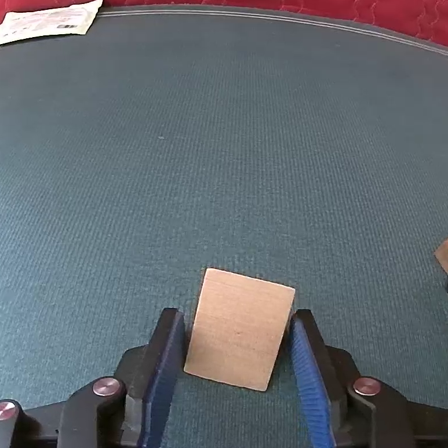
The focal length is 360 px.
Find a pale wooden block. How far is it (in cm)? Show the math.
Pixel: (242, 314)
Edge pixels: (194, 319), (280, 340)
Size in the image = sqrt((280 - 194)^2 + (340 - 319)^2) = 89 px
Actual size: about 3.0 cm
Depth = focal length * actual size / size in the image = 360 * 3.0 / 89 = 12.1 cm
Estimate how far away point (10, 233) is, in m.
0.149
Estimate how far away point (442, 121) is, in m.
0.257
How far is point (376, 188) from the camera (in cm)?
19.2
